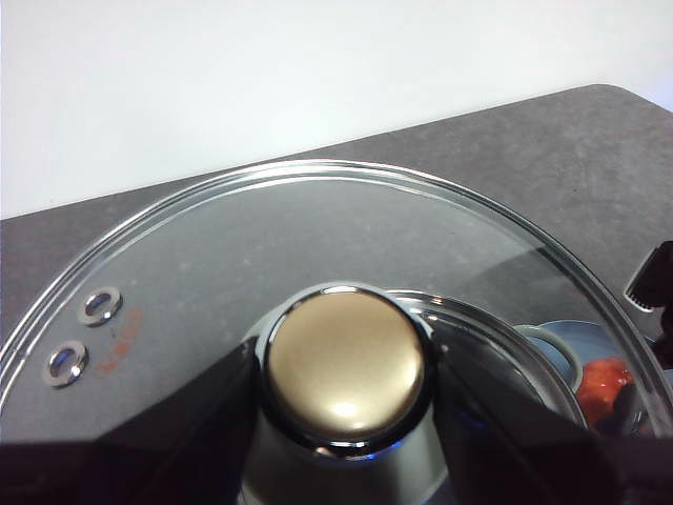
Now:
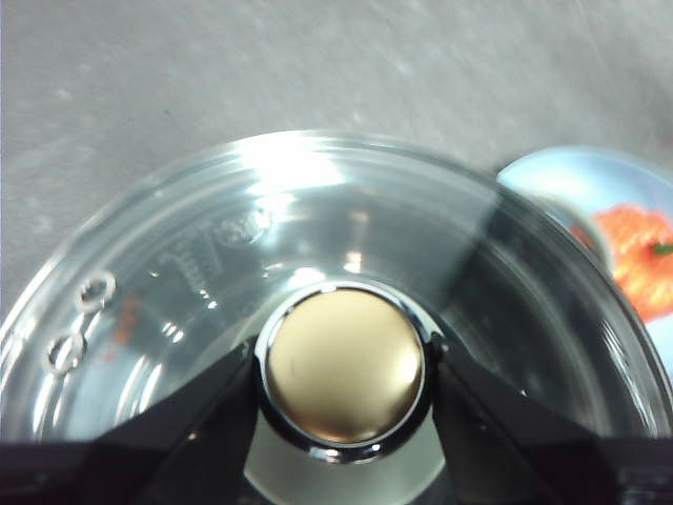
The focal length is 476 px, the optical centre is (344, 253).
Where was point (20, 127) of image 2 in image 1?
[219, 278]
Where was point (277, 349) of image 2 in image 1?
moved
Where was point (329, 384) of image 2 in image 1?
moved
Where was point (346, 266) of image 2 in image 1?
hidden
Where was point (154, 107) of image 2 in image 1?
[300, 272]
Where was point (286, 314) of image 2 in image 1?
moved
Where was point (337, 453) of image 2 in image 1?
moved
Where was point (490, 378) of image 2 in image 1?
on the gripper
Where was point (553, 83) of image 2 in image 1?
hidden
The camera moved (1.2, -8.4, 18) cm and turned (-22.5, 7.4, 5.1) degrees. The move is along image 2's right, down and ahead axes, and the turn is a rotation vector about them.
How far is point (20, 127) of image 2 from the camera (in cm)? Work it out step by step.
Match in image 1: (219, 278)
Lens distortion: small
With the camera's turn undone = (219, 278) rotated by (22.5, -7.4, -5.1) degrees = (135, 97)
Disparity in x = 135 - 20 = 115 px
Pixels from centre = 135 - 344 = -209 px
Depth = (focal length · move right - pixels from centre · move ahead) / disparity = (476 · 1.2 - (-209) · 18) / 115 = (571.2 - (-3762)) / 115 = 4333.2 / 115 = 37.7 cm
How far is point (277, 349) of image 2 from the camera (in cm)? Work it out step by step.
Match in image 1: it moved, so can't triangulate
Depth ≈ 10.8 cm
